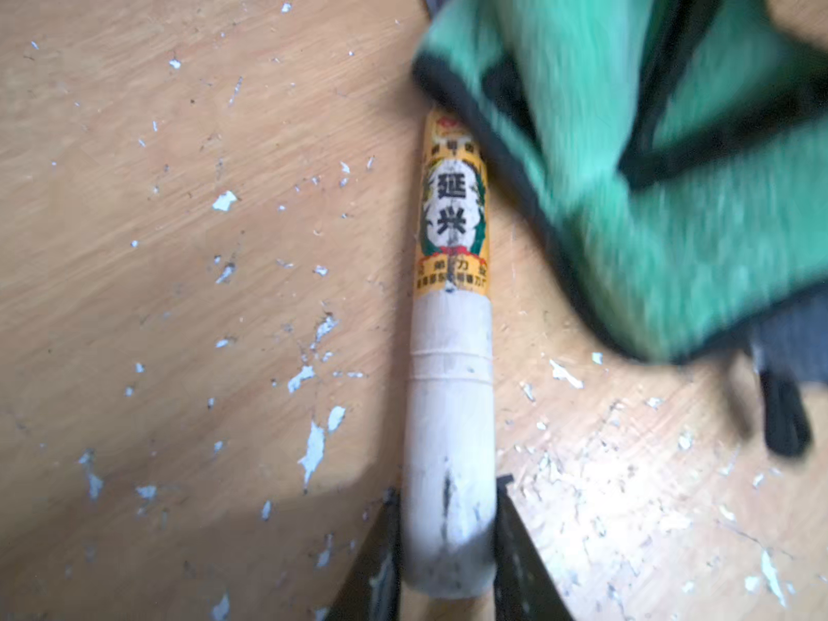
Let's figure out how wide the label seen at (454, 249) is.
roughly 2.1 centimeters
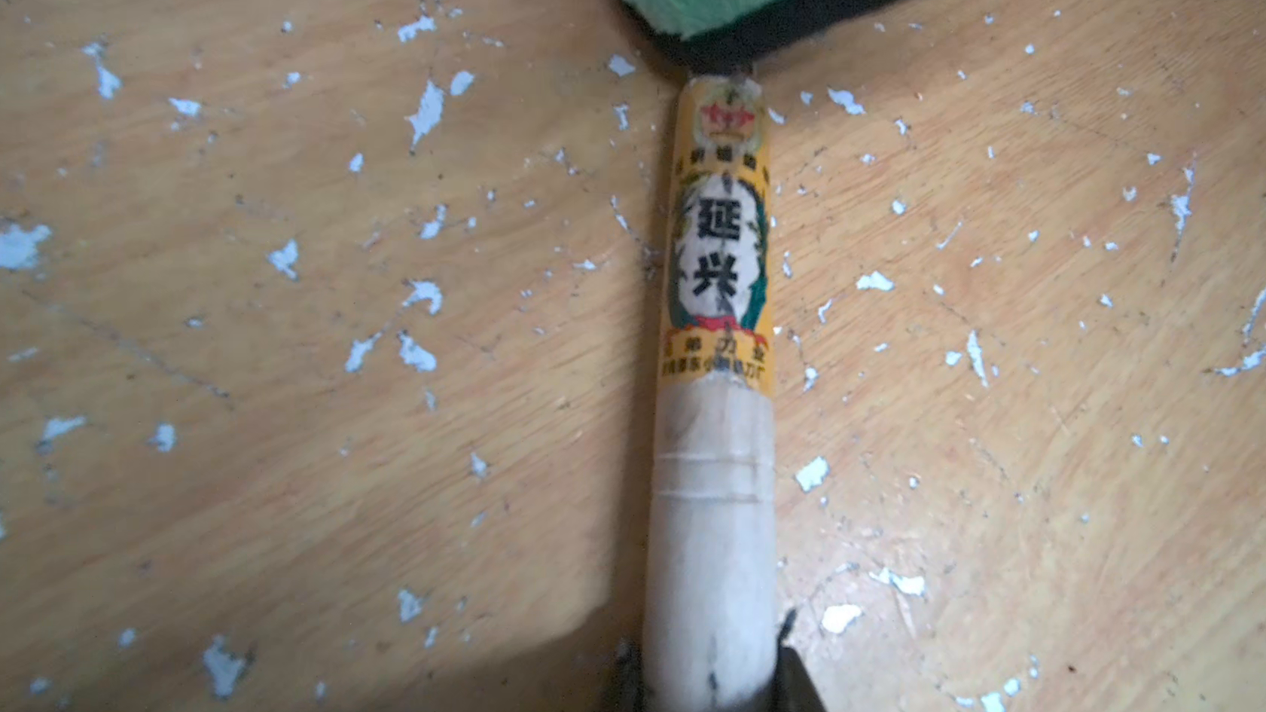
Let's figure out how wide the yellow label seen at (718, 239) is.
roughly 2.1 centimeters
